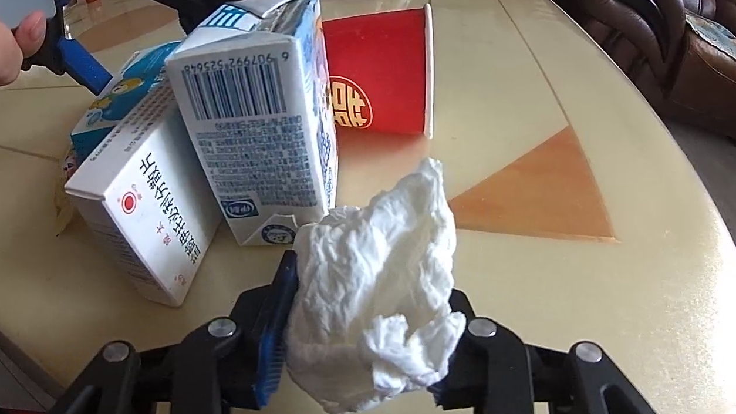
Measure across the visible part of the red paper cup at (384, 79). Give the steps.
Actual size ≈ 6.3 cm
Edges: (376, 12), (391, 134)
Size in pixels = √((391 − 376)² + (134 − 12)²) = 123 px
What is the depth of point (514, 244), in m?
0.143
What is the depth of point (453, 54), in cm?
29.0
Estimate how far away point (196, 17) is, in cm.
14.2
